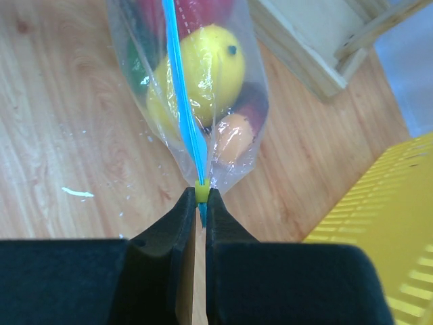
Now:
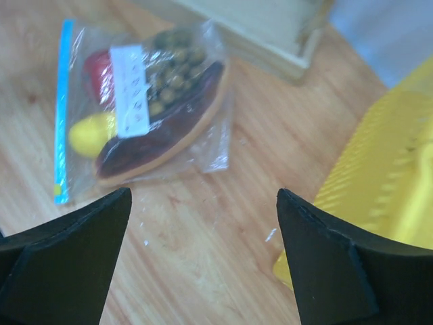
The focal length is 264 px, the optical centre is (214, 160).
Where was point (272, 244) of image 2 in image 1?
hidden
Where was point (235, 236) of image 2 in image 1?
hidden
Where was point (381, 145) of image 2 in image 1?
[411, 200]
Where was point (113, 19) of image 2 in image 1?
out of view
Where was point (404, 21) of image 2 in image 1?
out of view
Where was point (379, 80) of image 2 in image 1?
[403, 120]
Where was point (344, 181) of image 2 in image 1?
[355, 224]
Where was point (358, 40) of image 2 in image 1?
[395, 72]
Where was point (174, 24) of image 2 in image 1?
out of view
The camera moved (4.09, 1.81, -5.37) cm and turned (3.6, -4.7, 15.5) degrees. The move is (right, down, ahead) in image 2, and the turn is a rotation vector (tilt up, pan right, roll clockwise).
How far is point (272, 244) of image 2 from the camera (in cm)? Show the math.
Same point in image 1: hidden, so can't triangulate
Estimated depth ≈ 40.3 cm
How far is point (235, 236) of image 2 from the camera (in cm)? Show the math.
Same point in image 1: hidden, so can't triangulate
Estimated depth ≈ 39.5 cm
